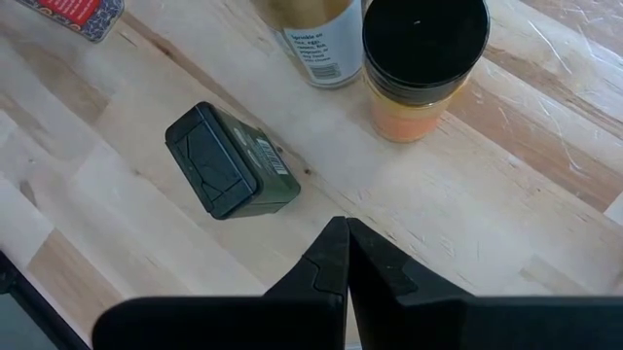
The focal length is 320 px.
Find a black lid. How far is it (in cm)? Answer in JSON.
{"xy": [424, 34], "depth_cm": 11.3}
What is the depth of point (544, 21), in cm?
20.8
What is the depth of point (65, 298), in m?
0.27
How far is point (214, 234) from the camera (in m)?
0.24
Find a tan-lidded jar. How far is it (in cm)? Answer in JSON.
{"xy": [314, 25], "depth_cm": 14.7}
